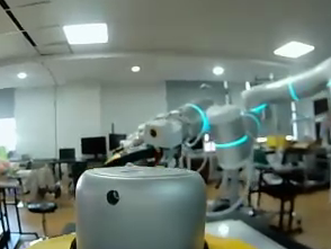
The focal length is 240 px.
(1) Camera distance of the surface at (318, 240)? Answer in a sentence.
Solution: From the lens, the surface at (318, 240) is about 6 feet away.
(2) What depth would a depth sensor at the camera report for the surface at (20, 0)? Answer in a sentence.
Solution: The distance between the lens and the surface at (20, 0) is 7 feet.
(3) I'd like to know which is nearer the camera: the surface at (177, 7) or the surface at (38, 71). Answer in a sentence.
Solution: Of the surface at (38, 71) and the surface at (177, 7), the one nearer the lens is the surface at (177, 7).
